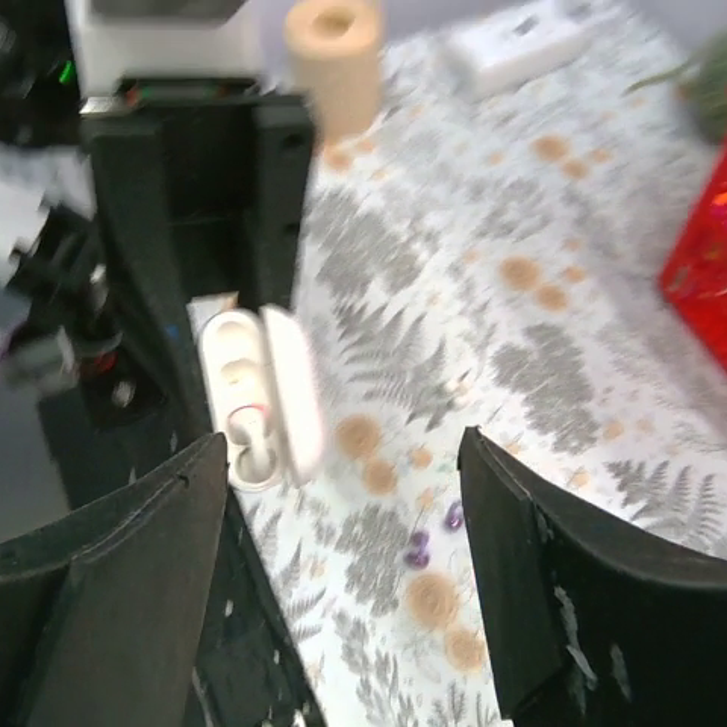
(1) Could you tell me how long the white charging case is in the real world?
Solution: 6.4 centimetres
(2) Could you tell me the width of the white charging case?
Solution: 3.9 centimetres
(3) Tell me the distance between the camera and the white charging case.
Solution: 21.7 centimetres
